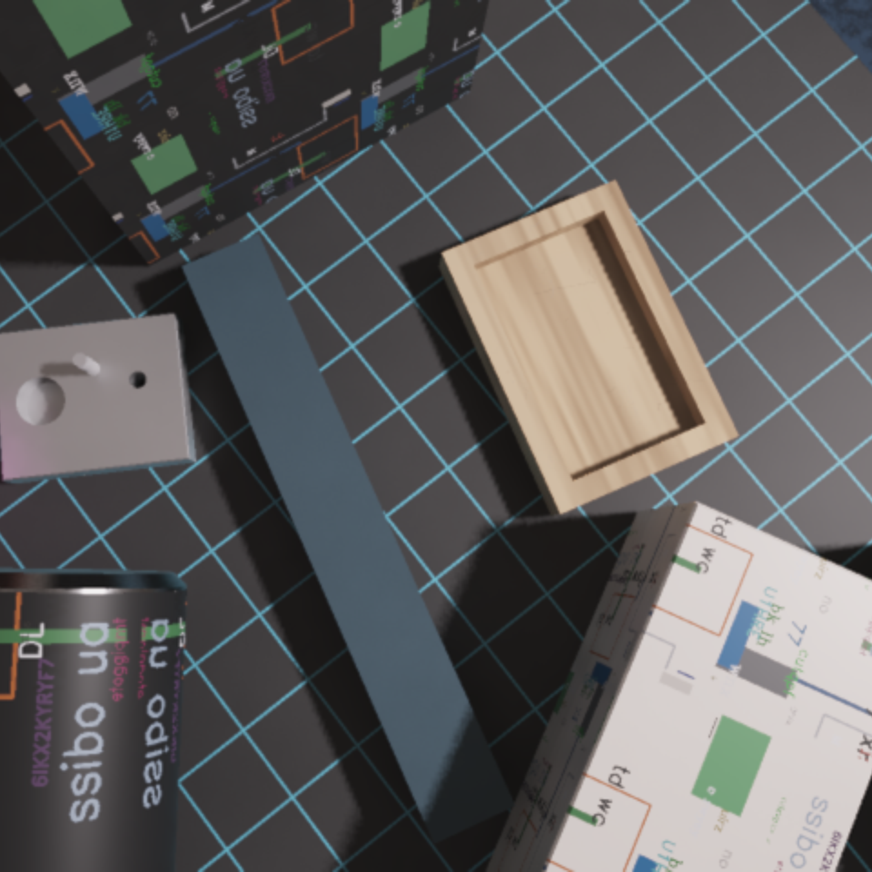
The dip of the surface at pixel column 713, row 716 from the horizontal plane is 0 degrees.
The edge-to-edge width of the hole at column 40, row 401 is 0.016 meters.
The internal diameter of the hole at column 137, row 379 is 0.006 meters.
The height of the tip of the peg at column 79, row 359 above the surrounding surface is 0.015 meters.
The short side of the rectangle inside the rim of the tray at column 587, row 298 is 0.048 meters.
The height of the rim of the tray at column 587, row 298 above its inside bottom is 0.008 meters.
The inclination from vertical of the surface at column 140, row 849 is 30 degrees.
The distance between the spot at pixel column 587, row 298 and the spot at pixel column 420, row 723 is 0.151 meters.
